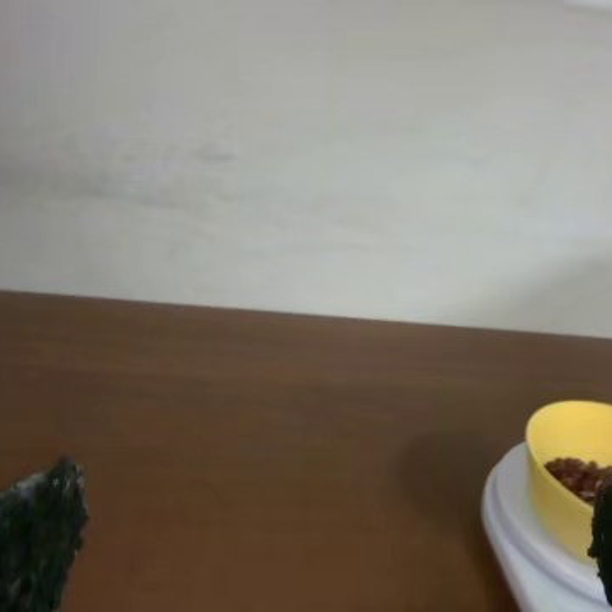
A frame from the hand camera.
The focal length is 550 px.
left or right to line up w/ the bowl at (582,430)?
right

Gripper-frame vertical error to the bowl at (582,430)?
17.6 cm down

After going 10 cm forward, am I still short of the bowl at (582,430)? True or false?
true

